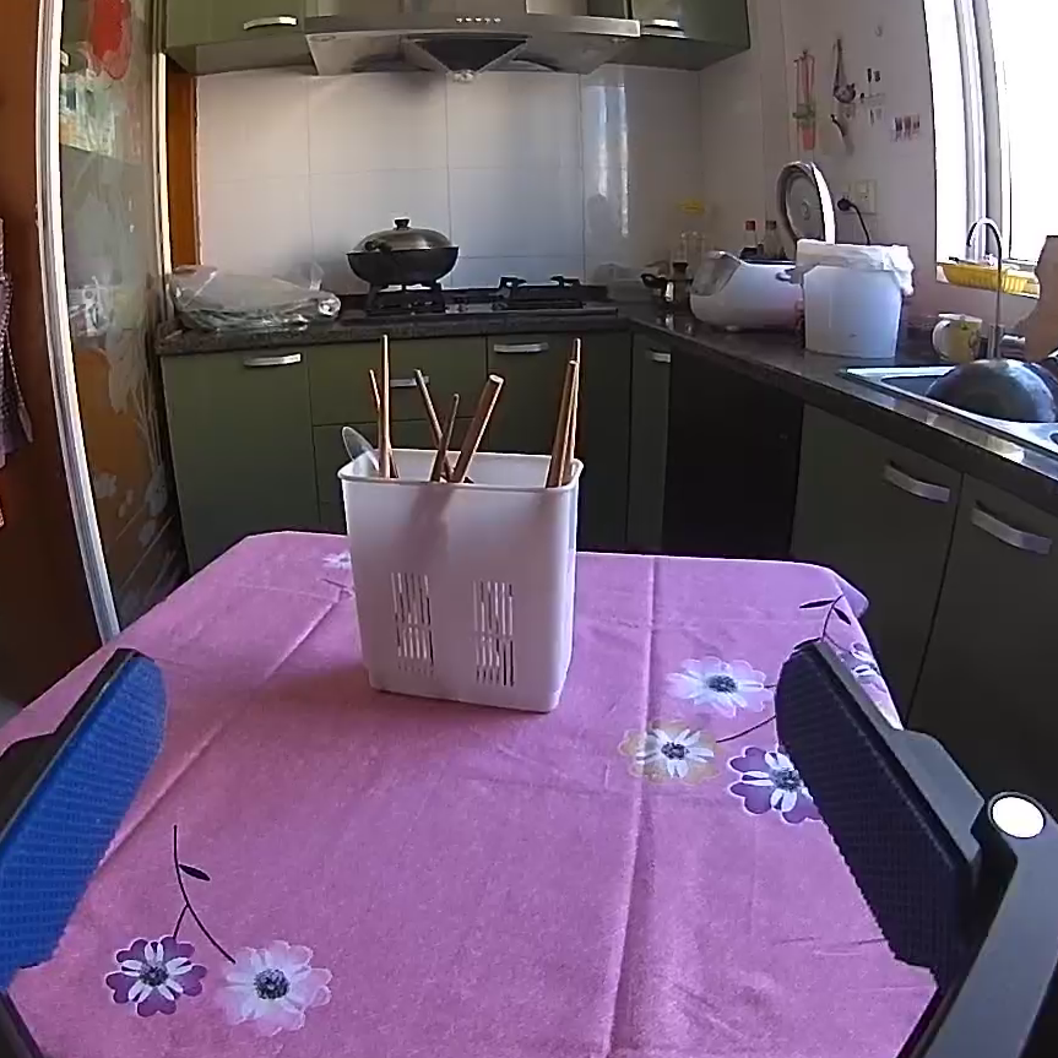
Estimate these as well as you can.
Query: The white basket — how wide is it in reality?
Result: about 5.5 inches
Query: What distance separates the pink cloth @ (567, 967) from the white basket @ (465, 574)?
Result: about 9.5 inches
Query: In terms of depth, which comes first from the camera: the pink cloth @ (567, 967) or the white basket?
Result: the pink cloth
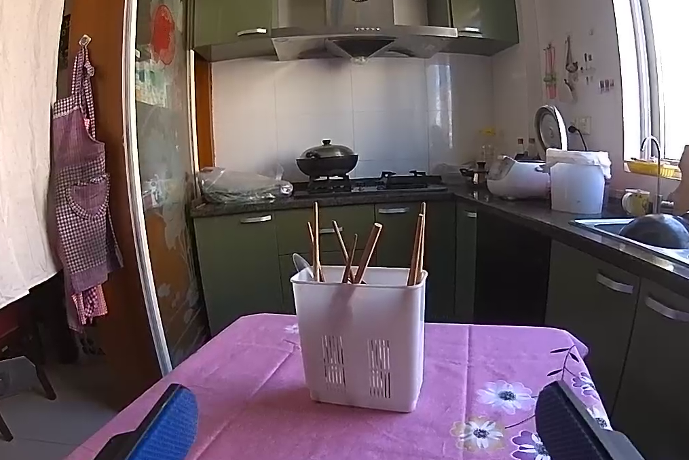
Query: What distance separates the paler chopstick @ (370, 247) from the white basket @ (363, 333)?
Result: about 3.8 inches
